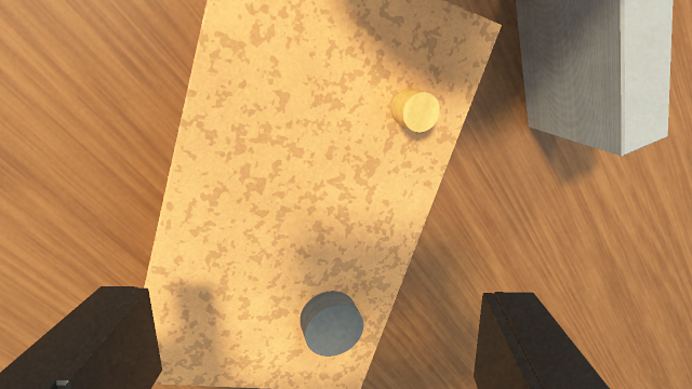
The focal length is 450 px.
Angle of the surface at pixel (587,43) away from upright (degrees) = 0
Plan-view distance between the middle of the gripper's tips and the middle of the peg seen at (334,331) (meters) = 0.03
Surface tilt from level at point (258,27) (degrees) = 0
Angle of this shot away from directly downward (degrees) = 27
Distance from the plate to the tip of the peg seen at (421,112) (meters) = 0.01
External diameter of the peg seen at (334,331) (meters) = 0.02
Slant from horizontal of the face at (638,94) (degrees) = 0
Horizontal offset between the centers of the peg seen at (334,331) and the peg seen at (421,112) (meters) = 0.08
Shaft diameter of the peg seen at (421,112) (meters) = 0.01
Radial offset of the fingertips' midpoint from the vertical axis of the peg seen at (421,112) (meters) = 0.06
